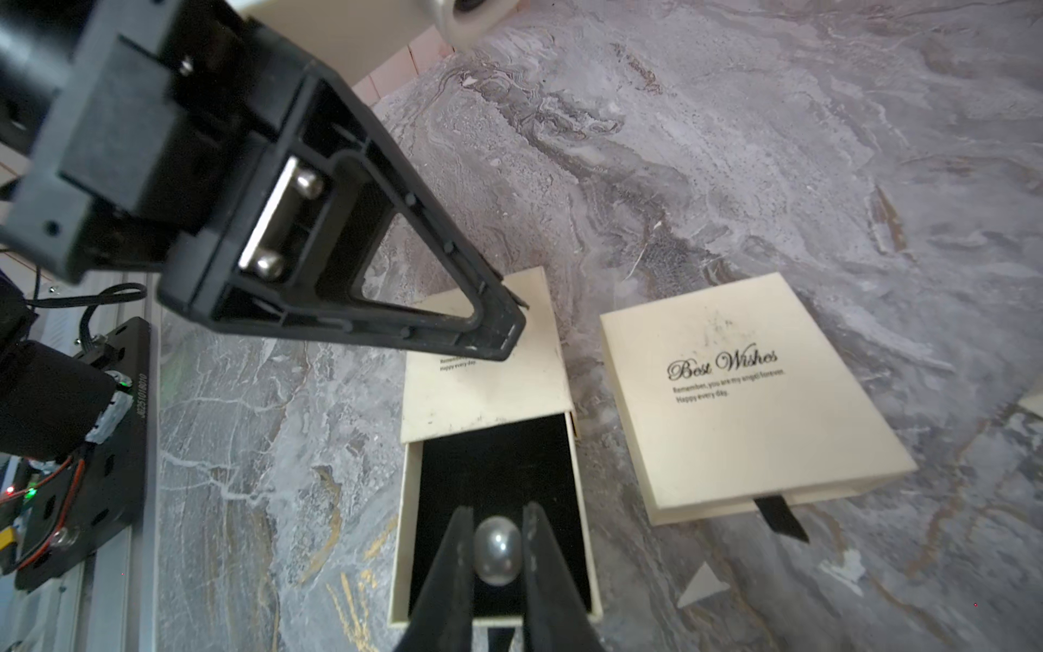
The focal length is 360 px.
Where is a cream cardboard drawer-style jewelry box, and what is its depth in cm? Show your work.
Location: (747, 413)
Opposite edges: (728, 283), (780, 494)
Size in pixels = √((780 - 728)² + (494 - 283)²) = 217 px
Physical size ≈ 8.1 cm
Distance = focal length × physical size / size in pixels = 360 × 8.1 / 217 = 13.4 cm
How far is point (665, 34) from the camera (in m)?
0.378
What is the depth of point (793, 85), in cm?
27.8
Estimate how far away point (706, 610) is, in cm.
13.2
